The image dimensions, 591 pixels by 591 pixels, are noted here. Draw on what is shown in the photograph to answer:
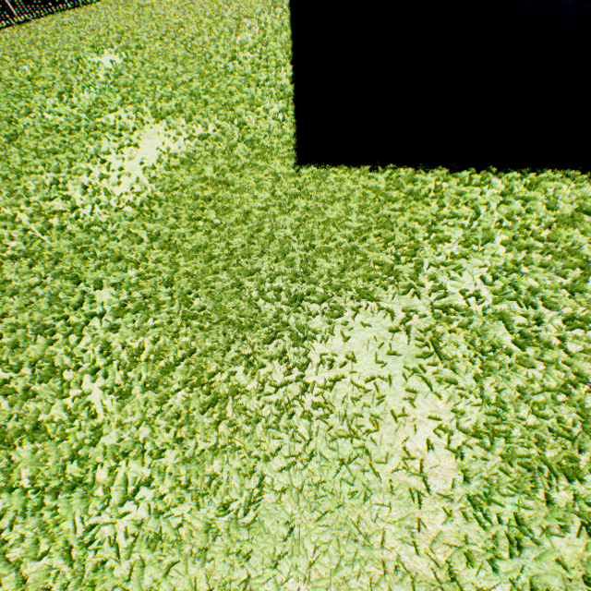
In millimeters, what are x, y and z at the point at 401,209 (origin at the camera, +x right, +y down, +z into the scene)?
(1227, -1002, 3430)

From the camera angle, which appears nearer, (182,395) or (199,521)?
(199,521)

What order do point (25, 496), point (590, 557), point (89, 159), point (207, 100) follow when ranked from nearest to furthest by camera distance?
point (590, 557) → point (25, 496) → point (89, 159) → point (207, 100)

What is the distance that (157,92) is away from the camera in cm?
659

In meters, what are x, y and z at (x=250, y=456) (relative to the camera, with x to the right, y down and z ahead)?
(-0.33, 1.20, 2.21)

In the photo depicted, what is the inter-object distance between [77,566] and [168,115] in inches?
263

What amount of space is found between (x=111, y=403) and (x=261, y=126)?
4.60 meters

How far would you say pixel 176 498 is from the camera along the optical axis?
213 cm

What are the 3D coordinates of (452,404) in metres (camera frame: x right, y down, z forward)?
(1.18, 0.82, 2.21)

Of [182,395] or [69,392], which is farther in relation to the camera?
[69,392]

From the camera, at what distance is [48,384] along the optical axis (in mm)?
2811

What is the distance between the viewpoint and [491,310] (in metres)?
2.60

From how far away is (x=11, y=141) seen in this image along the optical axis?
6387 millimetres

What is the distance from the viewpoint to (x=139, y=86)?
7.00 meters

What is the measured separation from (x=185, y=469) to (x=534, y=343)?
2917mm

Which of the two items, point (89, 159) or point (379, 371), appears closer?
point (379, 371)

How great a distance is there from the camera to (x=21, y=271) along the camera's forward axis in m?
3.88

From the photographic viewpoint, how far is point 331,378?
8.00ft

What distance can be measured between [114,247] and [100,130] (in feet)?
12.5

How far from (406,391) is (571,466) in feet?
3.46

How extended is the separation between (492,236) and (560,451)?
6.39 ft

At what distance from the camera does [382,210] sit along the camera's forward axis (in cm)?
349

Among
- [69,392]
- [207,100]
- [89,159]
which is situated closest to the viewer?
[69,392]
